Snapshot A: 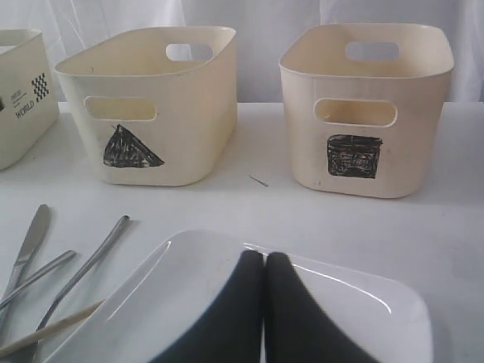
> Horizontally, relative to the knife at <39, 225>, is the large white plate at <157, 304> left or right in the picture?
right
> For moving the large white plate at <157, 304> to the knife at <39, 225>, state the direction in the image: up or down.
up
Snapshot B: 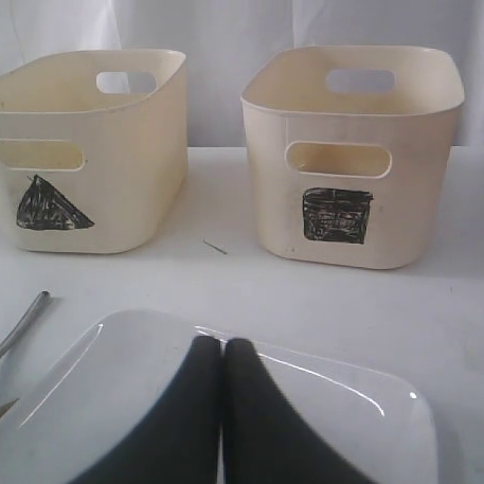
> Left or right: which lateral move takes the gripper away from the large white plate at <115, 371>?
right
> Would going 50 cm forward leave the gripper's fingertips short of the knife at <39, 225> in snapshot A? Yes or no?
No
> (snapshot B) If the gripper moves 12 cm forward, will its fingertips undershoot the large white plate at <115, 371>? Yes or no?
Yes
